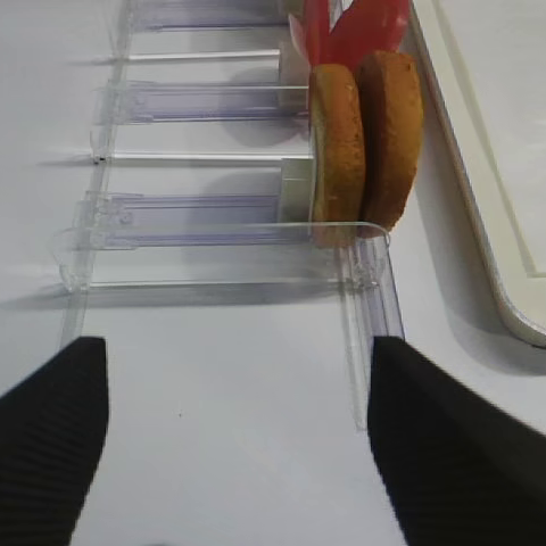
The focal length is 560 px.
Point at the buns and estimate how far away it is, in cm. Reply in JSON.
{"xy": [357, 143], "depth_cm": 26.2}
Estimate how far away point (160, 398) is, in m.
0.290
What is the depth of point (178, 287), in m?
0.329
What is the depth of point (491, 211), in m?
0.350
